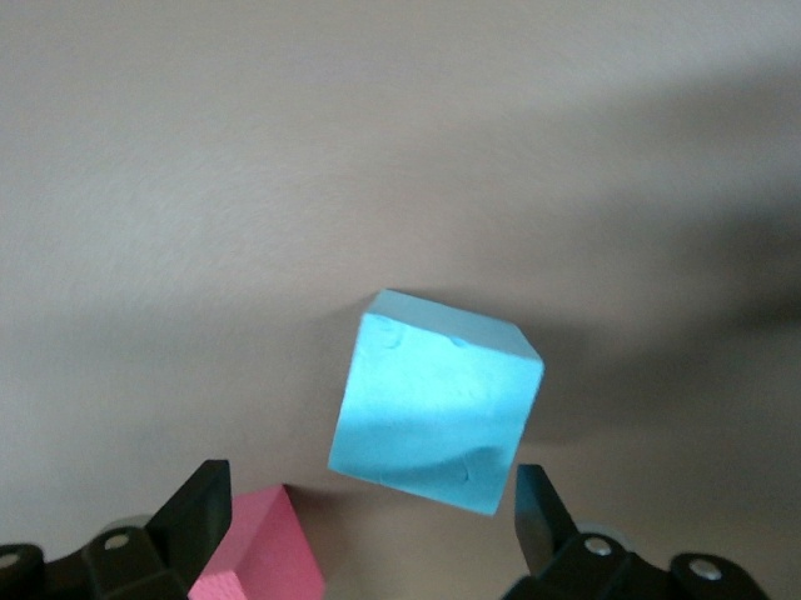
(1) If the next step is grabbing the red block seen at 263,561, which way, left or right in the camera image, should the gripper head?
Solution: left
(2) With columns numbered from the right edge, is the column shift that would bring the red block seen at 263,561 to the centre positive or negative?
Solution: negative
